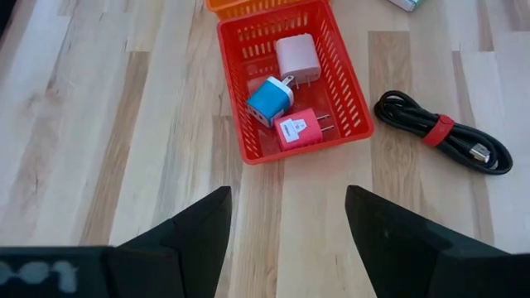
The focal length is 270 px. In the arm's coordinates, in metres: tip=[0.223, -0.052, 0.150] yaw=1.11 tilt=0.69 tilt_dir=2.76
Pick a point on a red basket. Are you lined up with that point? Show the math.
Red basket: at (249, 33)
Where the gripper would land if it went straight down: (288, 226)
Error right in the picture ≈ -0.037 m
Error up in the picture ≈ 0.198 m
Picture right, in the arm's axes = (cos(yaw), sin(yaw)) = (cos(1.11), sin(1.11)) = (0.445, 0.896)
Picture up, in the arm's axes = (-sin(yaw), cos(yaw)) = (-0.896, 0.445)
Move = error right × picture right + error up × picture up = -0.037 × (0.445, 0.896) + 0.198 × (-0.896, 0.445) = (-0.194, 0.055) m
Target = tip + move = (0.223, -0.052) + (-0.194, 0.055) = (0.029, 0.003) m
Distance to move = √((-0.194)² + 0.055²) = 0.202 m
Lined up (within 0.02 m)? 0.202 ≥ 0.02, so no
